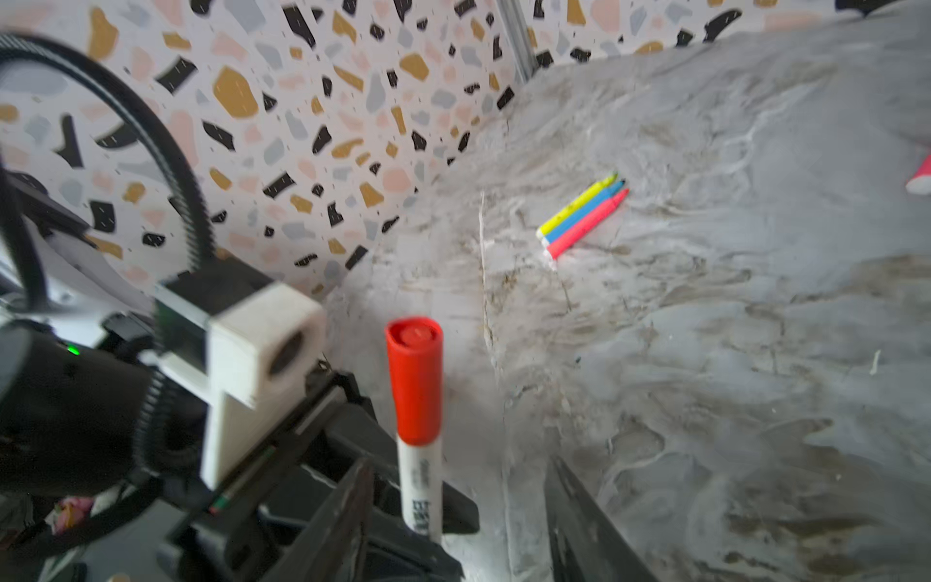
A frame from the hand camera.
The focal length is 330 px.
**If the robot exchanged the positions of the red cap at [415, 336] and the pink pen at [570, 237], would the pink pen at [570, 237] appear on the right or left of the red cap at [415, 336]?**
left

**If the pink pen at [570, 237] rolls and bumps the red cap at [415, 336], does the red cap at [415, 336] get pushed left or right as the camera sees it?**
left

**Working up from the photo's lower edge, would the red cap at [415, 336] be met sooner than the pink pen at [570, 237]?**
yes

